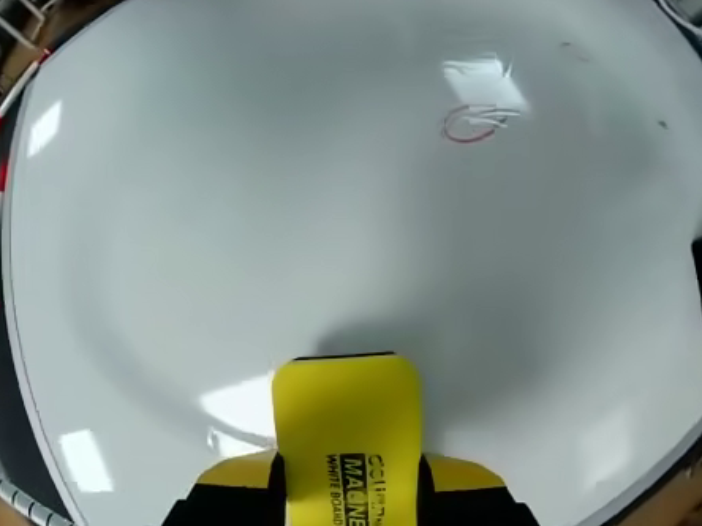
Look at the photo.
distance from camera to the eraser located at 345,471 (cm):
8.6
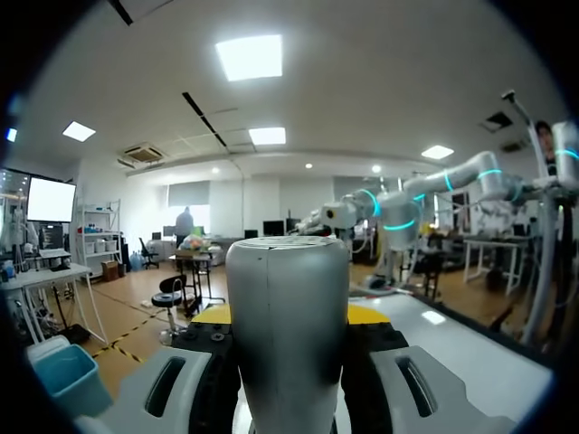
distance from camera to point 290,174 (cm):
492.0
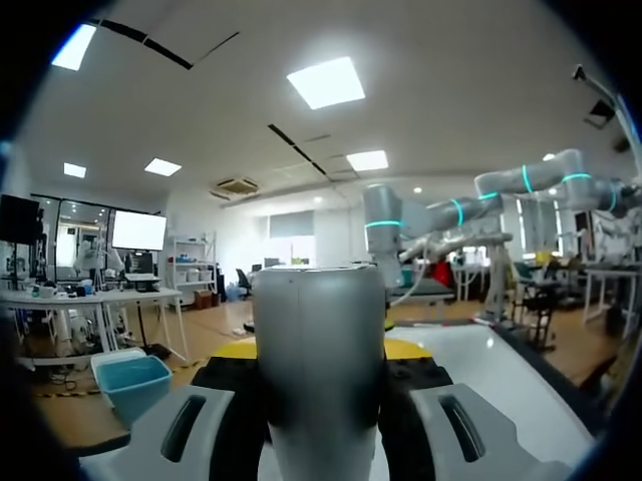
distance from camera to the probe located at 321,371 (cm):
6.4
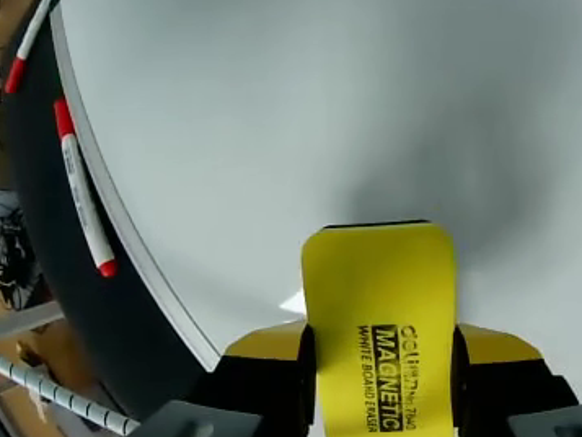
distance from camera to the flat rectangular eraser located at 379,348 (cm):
9.7
